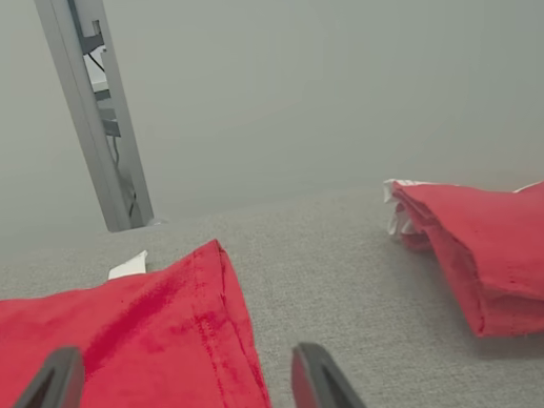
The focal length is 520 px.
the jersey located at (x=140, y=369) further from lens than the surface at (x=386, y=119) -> No
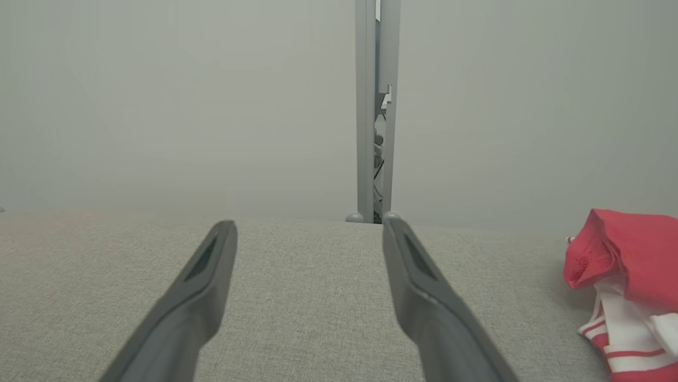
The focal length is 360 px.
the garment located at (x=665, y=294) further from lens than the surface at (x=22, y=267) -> No
